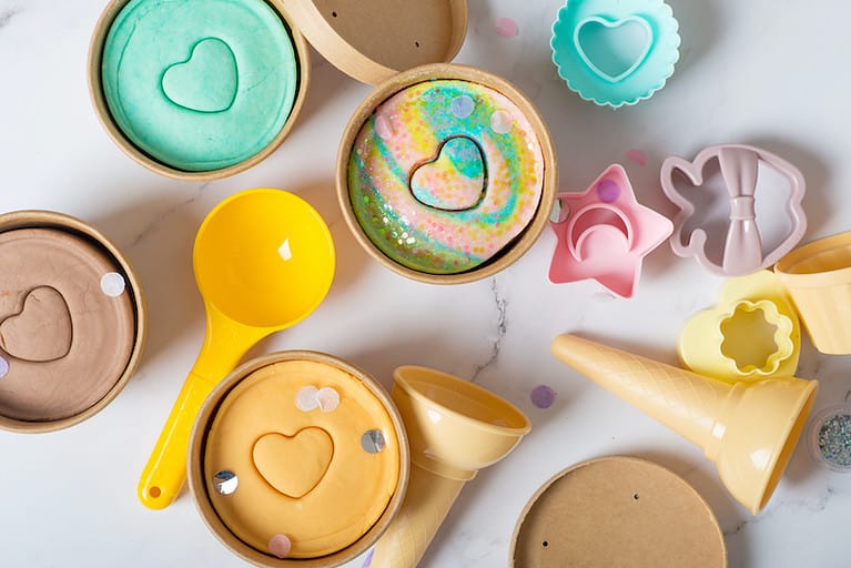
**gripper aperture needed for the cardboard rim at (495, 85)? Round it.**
I'd say 4 inches.

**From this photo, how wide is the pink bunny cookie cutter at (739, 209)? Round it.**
About 2 inches.

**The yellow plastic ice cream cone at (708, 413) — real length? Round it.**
4 inches end to end.

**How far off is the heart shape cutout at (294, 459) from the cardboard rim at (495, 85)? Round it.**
7 inches

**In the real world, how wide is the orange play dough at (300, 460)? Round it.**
About 3 inches, judging by the image.

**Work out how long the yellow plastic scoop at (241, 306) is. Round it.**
I make the yellow plastic scoop at (241, 306) about 6 inches.

